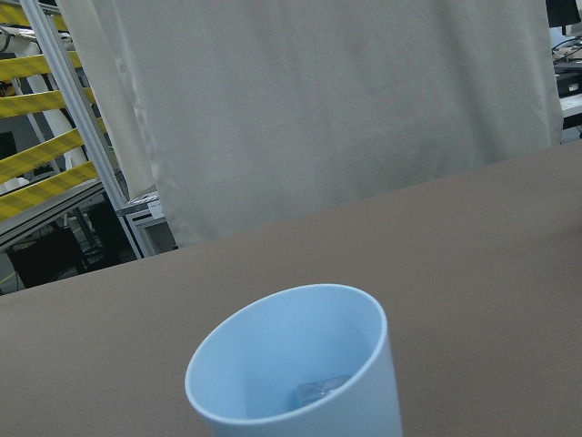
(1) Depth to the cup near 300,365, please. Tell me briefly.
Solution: It's 19.8 cm away.
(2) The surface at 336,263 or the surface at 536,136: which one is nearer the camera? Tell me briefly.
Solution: The surface at 336,263 is nearer.
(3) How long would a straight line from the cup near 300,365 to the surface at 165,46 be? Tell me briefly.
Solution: Looks like 104.2 cm.
